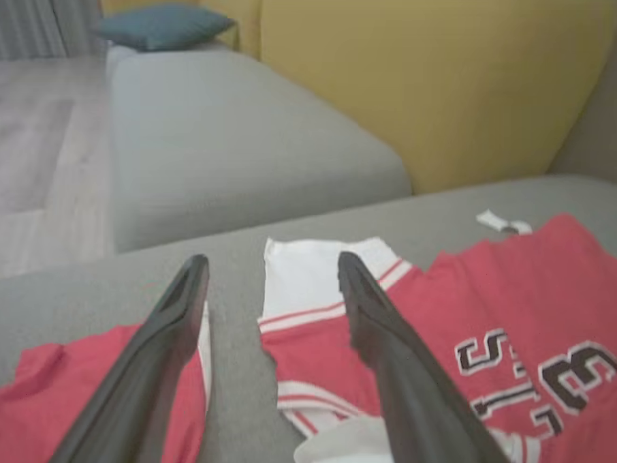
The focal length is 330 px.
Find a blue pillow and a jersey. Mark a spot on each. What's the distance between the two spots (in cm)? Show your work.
Blue pillow: pixel (162, 25), depth ≈ 133.2 cm
Jersey: pixel (515, 303), depth ≈ 29.2 cm
Offset in the image plane ≈ 112.8 cm
Depth offset = 133.2 - 29.2 = 104.0 cm
Distance = √(offset in the image plane² + depth offset²) = √(112.8² + 104.0²) = 153.4 cm
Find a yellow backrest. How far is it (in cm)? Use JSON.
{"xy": [434, 77], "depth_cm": 61.5}
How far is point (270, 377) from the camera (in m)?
0.244
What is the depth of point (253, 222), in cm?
54.5
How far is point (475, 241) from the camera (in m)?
0.380
